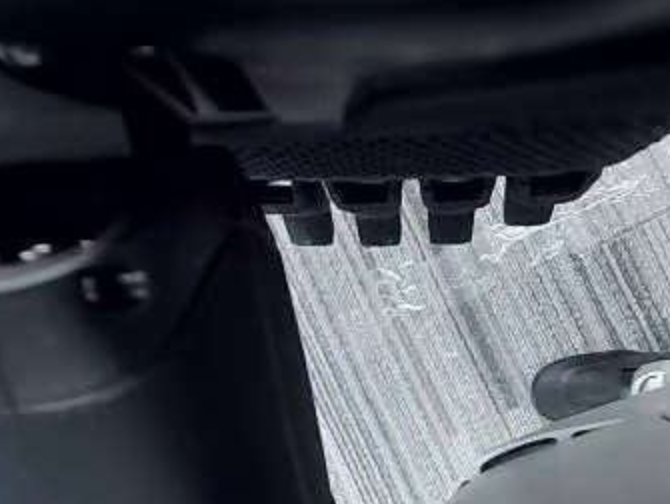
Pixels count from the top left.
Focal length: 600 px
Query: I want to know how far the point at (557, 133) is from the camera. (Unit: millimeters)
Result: The point at (557, 133) sits about 66 mm away.
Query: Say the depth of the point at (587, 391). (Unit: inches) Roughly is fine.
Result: The depth is 20 in.
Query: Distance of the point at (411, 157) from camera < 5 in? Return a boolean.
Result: true
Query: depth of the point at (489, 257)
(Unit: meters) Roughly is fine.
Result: Looks like 0.60 m.
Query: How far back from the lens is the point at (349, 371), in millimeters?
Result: The point at (349, 371) sits about 652 mm away.
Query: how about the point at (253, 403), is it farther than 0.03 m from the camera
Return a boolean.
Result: true
